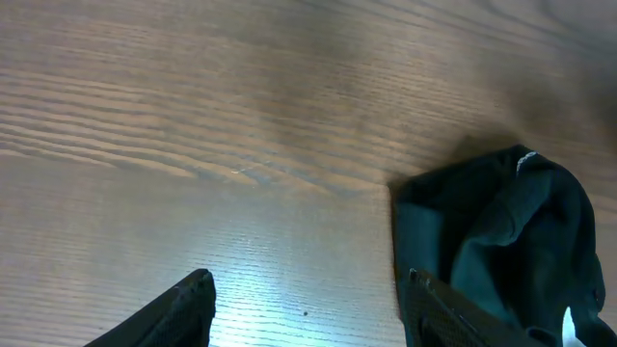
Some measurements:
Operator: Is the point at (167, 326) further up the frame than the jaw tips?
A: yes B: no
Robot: B
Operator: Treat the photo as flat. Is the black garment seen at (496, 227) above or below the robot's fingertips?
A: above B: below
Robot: A
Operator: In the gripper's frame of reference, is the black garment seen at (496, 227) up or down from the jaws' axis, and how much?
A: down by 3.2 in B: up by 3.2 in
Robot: A
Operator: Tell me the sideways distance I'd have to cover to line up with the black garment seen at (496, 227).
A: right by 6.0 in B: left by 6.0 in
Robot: A
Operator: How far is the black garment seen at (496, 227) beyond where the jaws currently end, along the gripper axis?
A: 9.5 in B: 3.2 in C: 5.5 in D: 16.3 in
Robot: C
